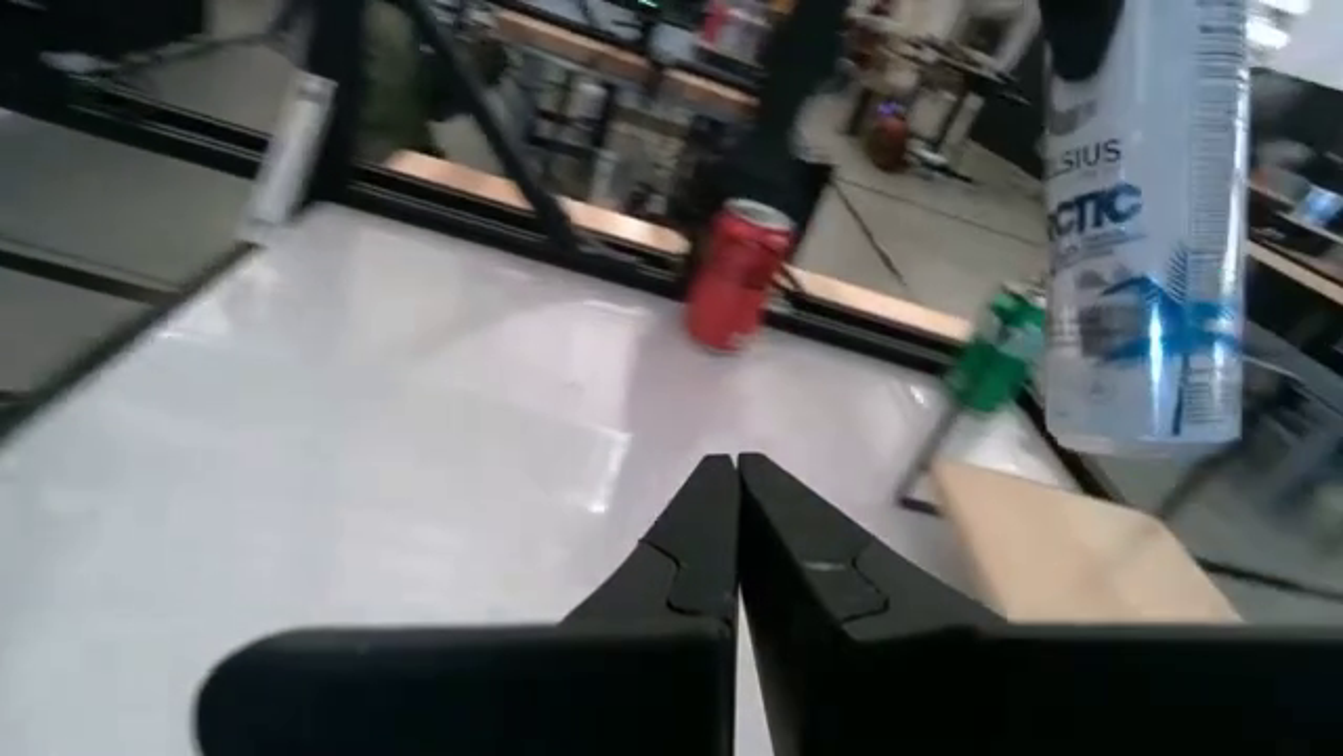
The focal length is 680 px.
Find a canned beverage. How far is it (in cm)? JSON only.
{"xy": [987, 379], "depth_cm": 64.6}
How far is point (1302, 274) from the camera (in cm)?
268.2
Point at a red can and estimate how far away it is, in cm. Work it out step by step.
Location: (752, 229)
Edges: (709, 347), (763, 203)
Size in pixels = √((763 - 709)² + (347 - 203)²) = 154 px
Physical size ≈ 13.2 cm
Depth = focal length × physical size / size in pixels = 680 × 13.2 / 154 = 58.3 cm
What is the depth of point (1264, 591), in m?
2.174
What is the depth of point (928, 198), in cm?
502.3
